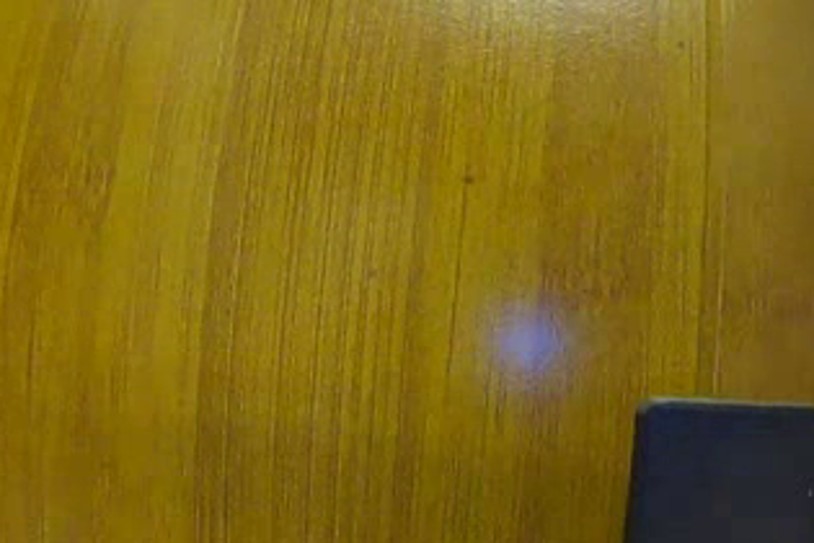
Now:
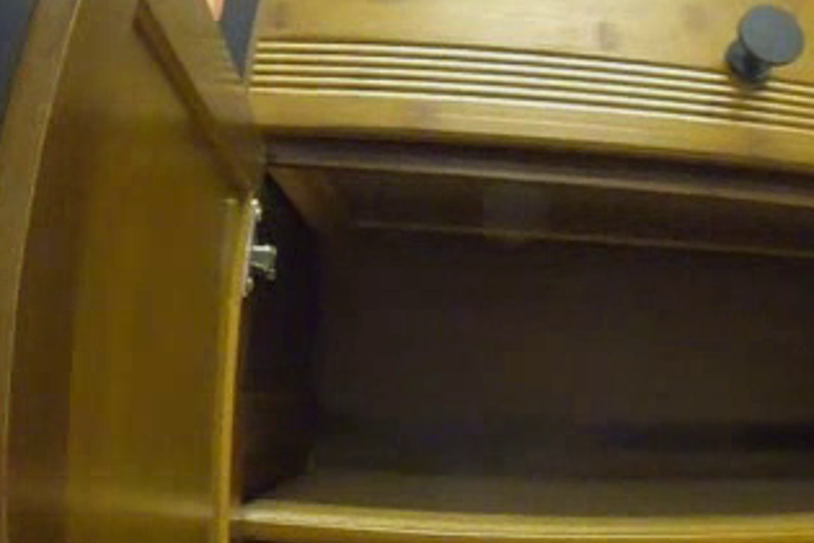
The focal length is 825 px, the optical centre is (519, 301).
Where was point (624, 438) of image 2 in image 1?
hidden
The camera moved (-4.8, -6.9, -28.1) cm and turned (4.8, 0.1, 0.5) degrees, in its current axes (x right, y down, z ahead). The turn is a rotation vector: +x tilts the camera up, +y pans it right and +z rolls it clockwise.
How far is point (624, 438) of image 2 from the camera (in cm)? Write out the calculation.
In image 1: hidden, so can't triangulate
Depth by eye ≈ 79.1 cm
